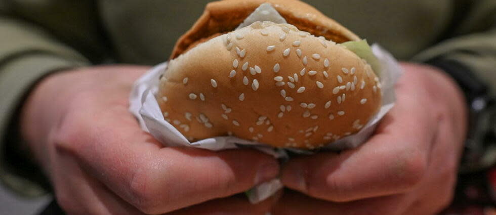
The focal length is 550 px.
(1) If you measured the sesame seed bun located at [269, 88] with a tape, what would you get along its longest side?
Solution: roughly 4.3 inches
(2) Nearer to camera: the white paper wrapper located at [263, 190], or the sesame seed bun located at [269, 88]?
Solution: the sesame seed bun
